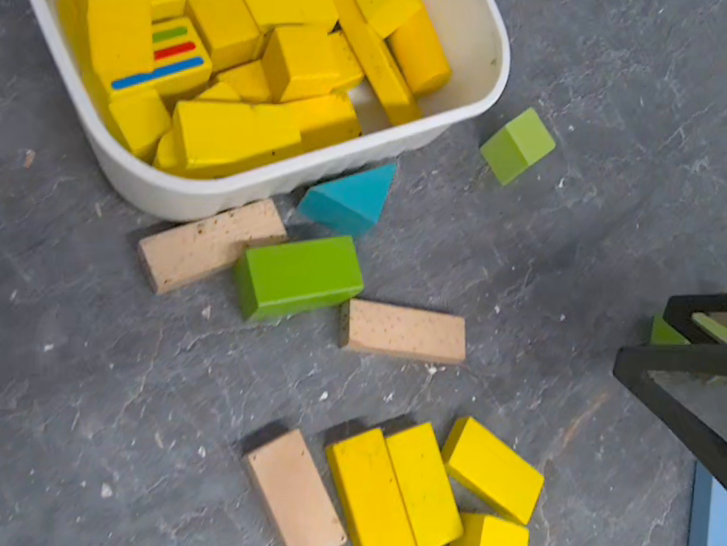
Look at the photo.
Query: What's the distance from my viewpoint to the spot at (205,516), in inches?
Result: 11.3 inches from the camera.
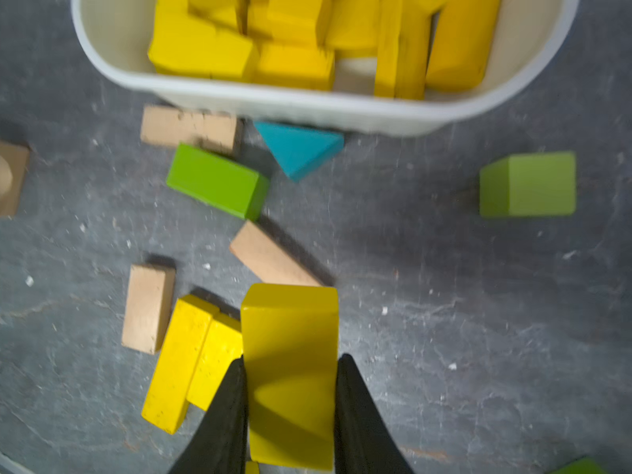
Query: What's the distance from my viewpoint to the spot at (188,313), in inches?
Result: 7.2 inches from the camera.
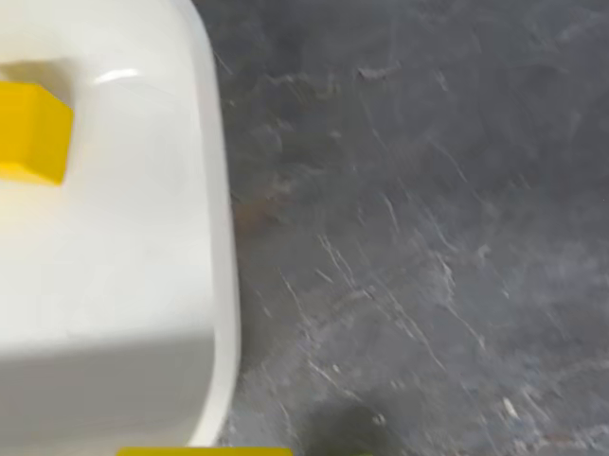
Query: What's the distance from my viewpoint to the spot at (411,441), in inches?
Result: 8.7 inches from the camera.
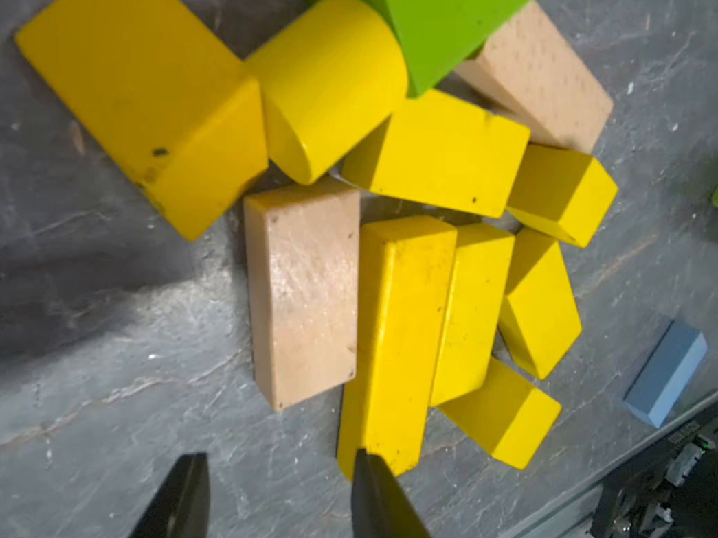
Query: What's the distance from my viewpoint to the spot at (267,443), in inches?
Result: 6.1 inches from the camera.
